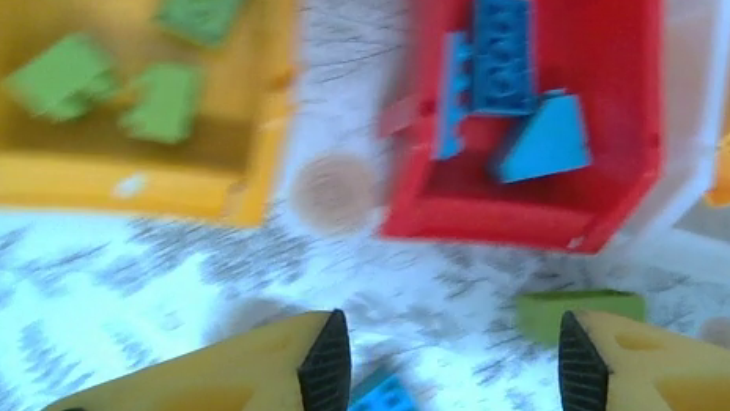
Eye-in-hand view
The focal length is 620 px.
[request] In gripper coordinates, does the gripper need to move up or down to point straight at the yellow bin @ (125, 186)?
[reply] down
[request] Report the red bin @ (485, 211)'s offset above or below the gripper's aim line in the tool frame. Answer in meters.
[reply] down: 0.097 m
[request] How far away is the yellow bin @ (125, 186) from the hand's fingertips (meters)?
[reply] approximately 0.196 m
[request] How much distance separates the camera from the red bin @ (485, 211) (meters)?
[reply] approximately 0.293 m
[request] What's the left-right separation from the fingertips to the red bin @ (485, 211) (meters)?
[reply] right: 0.018 m
